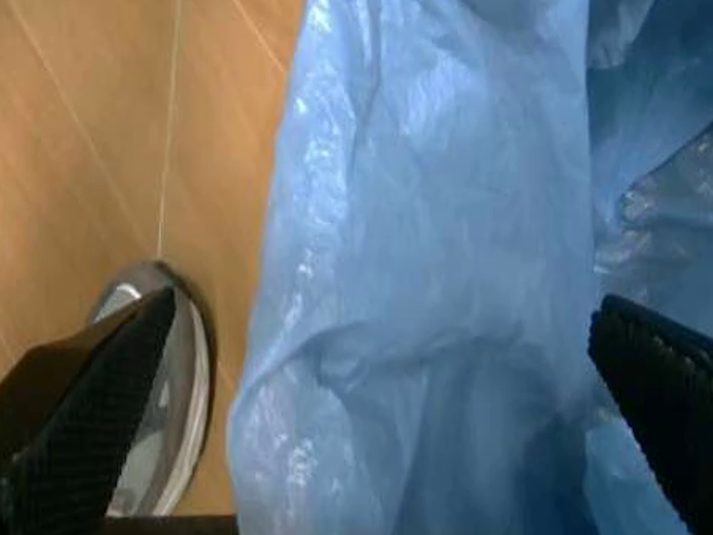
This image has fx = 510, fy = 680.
Distance of point column 134, row 280 from camera < 430 mm?
A: No B: Yes
Answer: B
what's the real distance point column 141, row 466 to point column 134, row 280
A: 155 mm B: 90 mm C: 266 mm
Answer: B
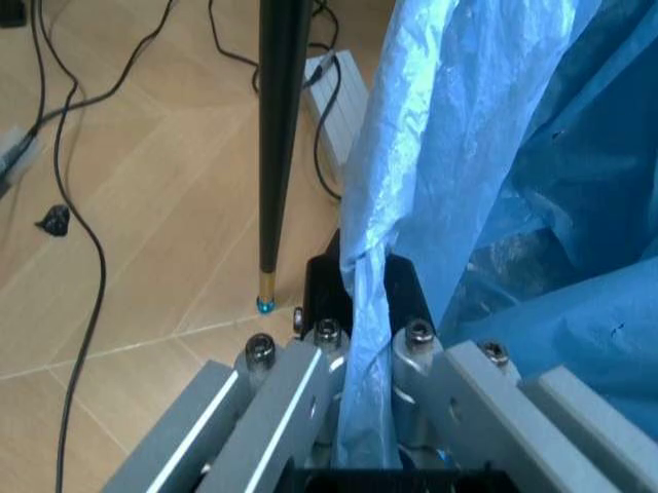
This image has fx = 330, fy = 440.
Distance of point column 317, row 212 from camera < 1000 mm?
A: Yes B: No
Answer: A
what's the real distance point column 205, row 34 to point column 242, row 297
A: 546 mm B: 898 mm C: 2431 mm D: 1478 mm
Answer: A
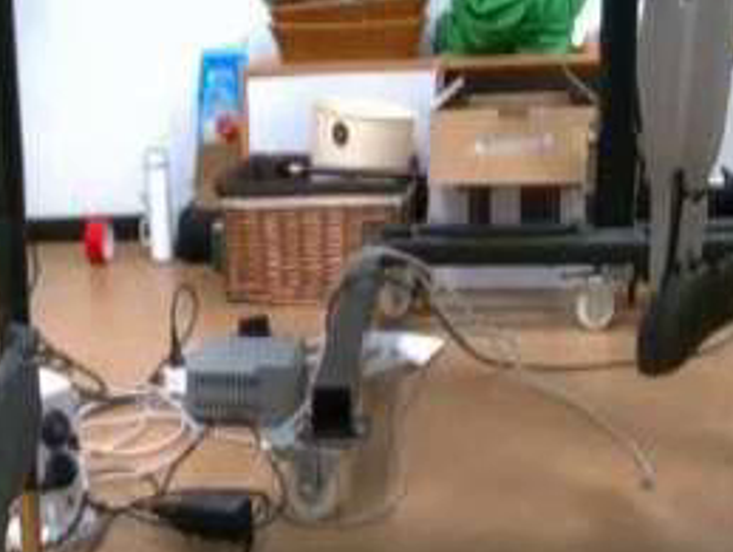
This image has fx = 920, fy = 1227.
Distance of point column 570, row 510 from camera < 3000 mm?
A: Yes B: No
Answer: A
what's the real distance point column 295, row 196 to point column 295, row 162
A: 214 mm B: 348 mm
Answer: A
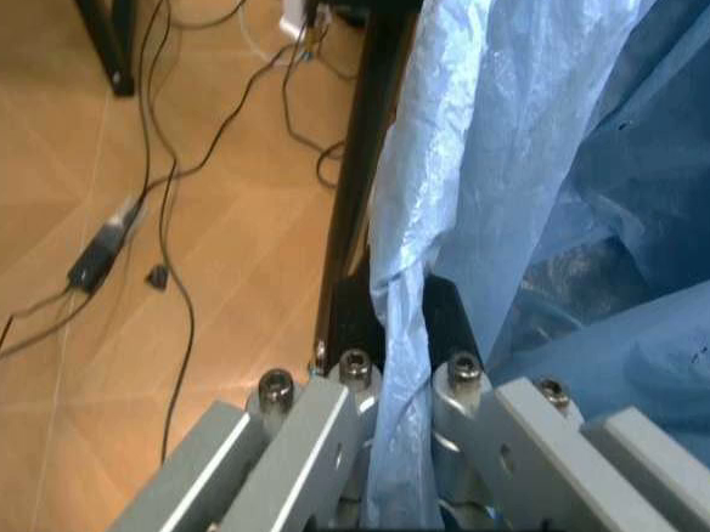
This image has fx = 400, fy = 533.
Distance of point column 37, row 7 from camera < 700 mm?
A: Yes B: No
Answer: B
what's the real distance point column 258, row 182 to point column 74, row 505
A: 444 mm B: 661 mm C: 299 mm D: 985 mm
Answer: B
